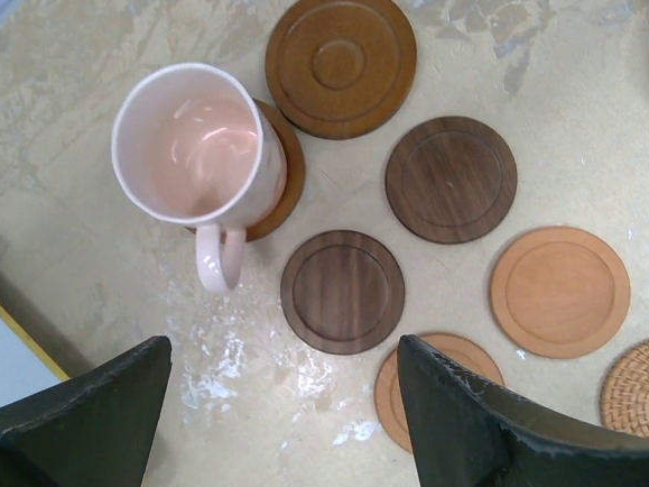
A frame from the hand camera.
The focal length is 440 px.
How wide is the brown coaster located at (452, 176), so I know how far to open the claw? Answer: 8.9 cm.
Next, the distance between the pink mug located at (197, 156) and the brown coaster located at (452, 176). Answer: 18.4 cm.
